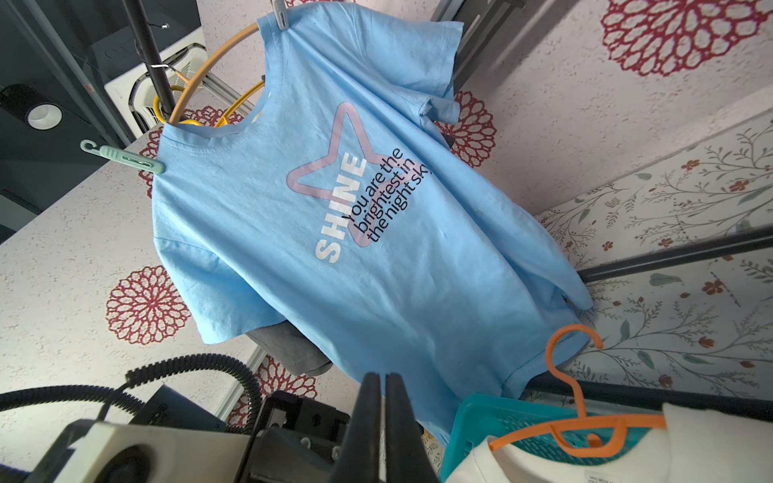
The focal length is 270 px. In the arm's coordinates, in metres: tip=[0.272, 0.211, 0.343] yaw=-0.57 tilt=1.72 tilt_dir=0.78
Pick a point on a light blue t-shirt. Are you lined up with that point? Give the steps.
Light blue t-shirt: at (326, 220)
Spot straight below the gripper: below the picture
Gap right in the picture ≈ -0.032 m
Gap up in the picture ≈ 0.278 m
Picture right, in the arm's axes = (cos(yaw), sin(yaw)) = (cos(-0.57), sin(-0.57)) = (0.842, -0.540)
Picture up, in the arm's axes = (-sin(yaw), cos(yaw)) = (0.540, 0.842)
Move = gap right * picture right + gap up * picture up = -0.032 * (0.842, -0.540) + 0.278 * (0.540, 0.842) = (0.123, 0.251) m
New position = tip + move = (0.272, 0.211) + (0.123, 0.251) = (0.395, 0.462) m
Length of the move = sqrt(0.123^2 + 0.251^2) = 0.280 m
Lined up (within 0.02 m)? 0.280 >= 0.02, so no
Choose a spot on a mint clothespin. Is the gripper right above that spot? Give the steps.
Mint clothespin: at (111, 153)
Spot straight below the gripper: below the picture
Gap right in the picture ≈ -0.099 m
Gap up in the picture ≈ 0.231 m
Picture right, in the arm's axes = (cos(yaw), sin(yaw)) = (cos(-0.57), sin(-0.57)) = (0.842, -0.540)
Picture up, in the arm's axes = (-sin(yaw), cos(yaw)) = (0.540, 0.842)
Move = gap right * picture right + gap up * picture up = -0.099 * (0.842, -0.540) + 0.231 * (0.540, 0.842) = (0.041, 0.248) m
New position = tip + move = (0.272, 0.211) + (0.041, 0.248) = (0.313, 0.459) m
Length of the move = sqrt(0.041^2 + 0.248^2) = 0.251 m
Lined up (within 0.02 m)? 0.251 >= 0.02, so no
